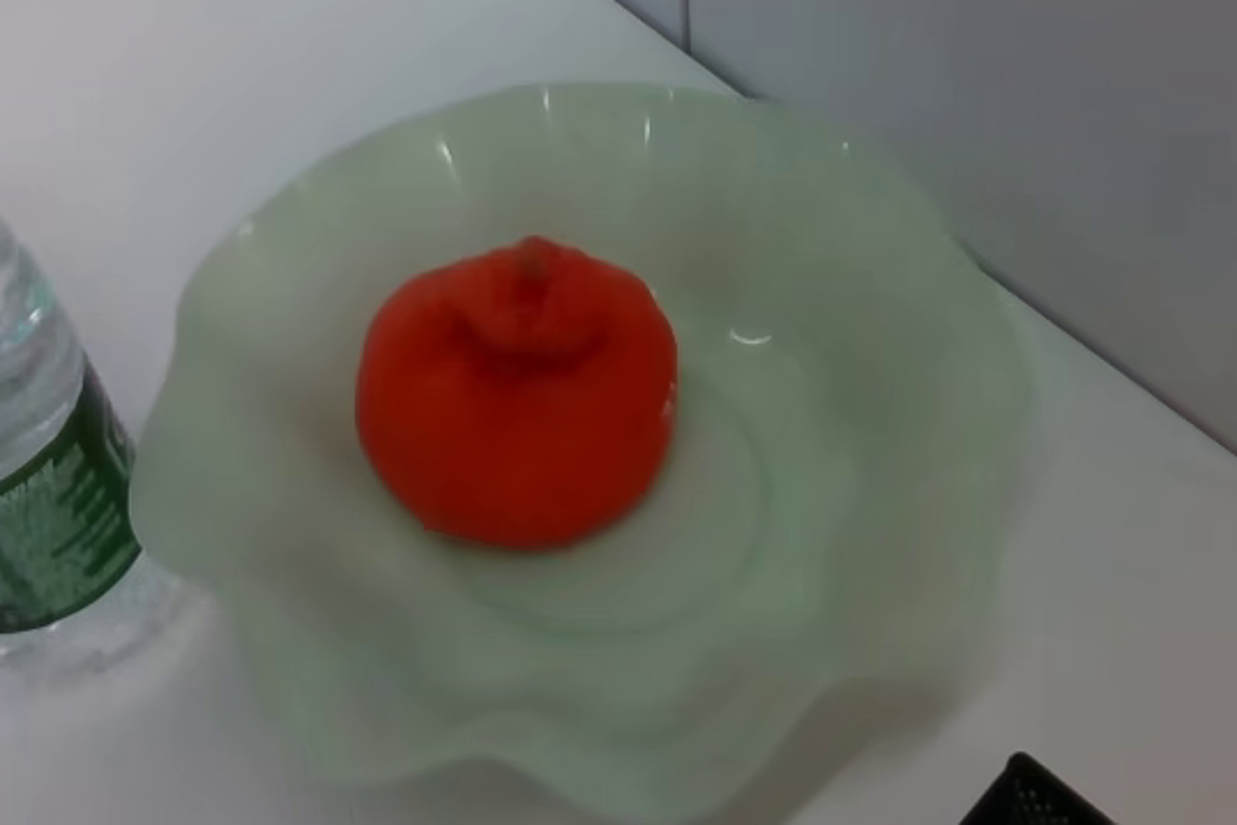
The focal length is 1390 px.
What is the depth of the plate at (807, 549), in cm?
33.8
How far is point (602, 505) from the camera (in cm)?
36.1
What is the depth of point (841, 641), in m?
0.344
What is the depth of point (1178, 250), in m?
0.376
